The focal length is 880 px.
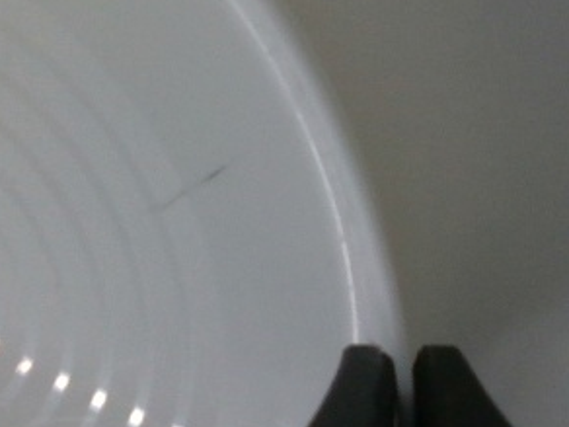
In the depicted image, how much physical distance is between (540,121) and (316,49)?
0.032 m

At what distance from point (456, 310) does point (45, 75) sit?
0.069 meters

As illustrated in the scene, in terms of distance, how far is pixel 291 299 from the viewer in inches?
4.98

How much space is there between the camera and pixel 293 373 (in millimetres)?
130

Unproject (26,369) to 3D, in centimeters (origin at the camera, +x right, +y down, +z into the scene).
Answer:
(-4.0, 2.4, 14.4)

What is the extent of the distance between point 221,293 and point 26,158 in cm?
3.5

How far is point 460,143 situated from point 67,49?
56 millimetres

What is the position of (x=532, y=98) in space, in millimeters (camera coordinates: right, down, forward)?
(34, -16, 117)

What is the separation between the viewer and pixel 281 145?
12.0 centimetres

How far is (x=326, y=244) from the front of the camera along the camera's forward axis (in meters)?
0.122

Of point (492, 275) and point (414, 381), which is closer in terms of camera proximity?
point (414, 381)

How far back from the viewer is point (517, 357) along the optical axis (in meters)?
0.131

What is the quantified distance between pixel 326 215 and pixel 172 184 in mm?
22

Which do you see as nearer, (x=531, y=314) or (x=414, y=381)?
(x=414, y=381)

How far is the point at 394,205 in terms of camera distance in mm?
127

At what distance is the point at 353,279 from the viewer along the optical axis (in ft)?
0.406

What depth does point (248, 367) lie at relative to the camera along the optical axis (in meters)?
0.132

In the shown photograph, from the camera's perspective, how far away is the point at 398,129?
0.125 meters

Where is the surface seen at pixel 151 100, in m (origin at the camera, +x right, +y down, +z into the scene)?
(-0.018, -0.016, 0.123)
